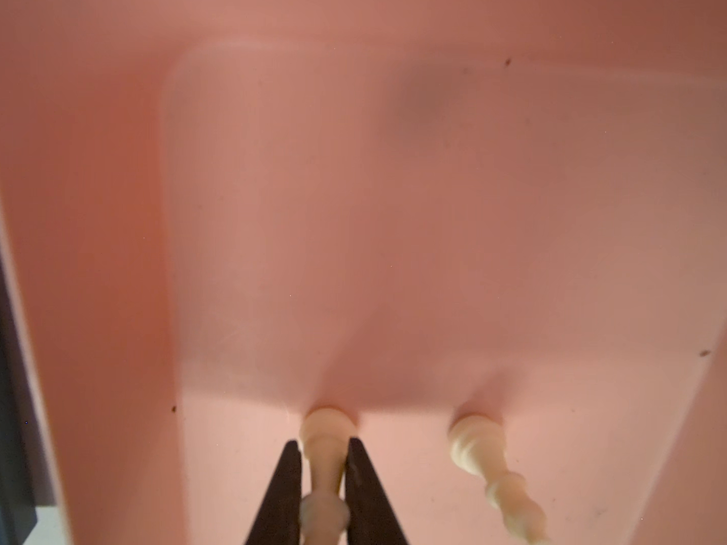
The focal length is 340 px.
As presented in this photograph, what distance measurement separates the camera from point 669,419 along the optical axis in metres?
0.131

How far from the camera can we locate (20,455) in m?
0.093

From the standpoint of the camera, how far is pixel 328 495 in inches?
3.05

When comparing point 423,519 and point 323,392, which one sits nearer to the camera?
point 323,392

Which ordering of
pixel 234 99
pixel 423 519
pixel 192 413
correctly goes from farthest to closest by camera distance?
pixel 423 519 → pixel 192 413 → pixel 234 99

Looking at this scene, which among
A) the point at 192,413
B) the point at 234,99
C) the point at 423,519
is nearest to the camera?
the point at 234,99

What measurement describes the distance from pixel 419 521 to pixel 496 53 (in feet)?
0.469

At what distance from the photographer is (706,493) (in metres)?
0.128

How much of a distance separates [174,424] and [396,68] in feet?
0.377

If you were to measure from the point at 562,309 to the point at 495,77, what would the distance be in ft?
0.215

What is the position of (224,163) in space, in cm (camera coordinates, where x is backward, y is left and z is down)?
(-8.3, 3.6, -2.6)

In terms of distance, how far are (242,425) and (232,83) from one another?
94 millimetres

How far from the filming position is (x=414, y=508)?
129 millimetres

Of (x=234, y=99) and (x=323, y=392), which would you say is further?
(x=323, y=392)

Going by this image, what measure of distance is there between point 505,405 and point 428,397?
2.6 cm

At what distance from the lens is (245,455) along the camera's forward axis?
111 mm

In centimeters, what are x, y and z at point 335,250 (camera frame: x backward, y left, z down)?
(-9.4, 0.8, -0.6)

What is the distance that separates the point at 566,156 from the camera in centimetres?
9.6

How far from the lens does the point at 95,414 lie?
0.067 metres

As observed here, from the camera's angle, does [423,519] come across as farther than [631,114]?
Yes

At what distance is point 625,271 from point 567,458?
6.4cm

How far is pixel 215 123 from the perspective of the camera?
80mm

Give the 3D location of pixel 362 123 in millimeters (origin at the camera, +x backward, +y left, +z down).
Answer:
(-85, 1, -35)
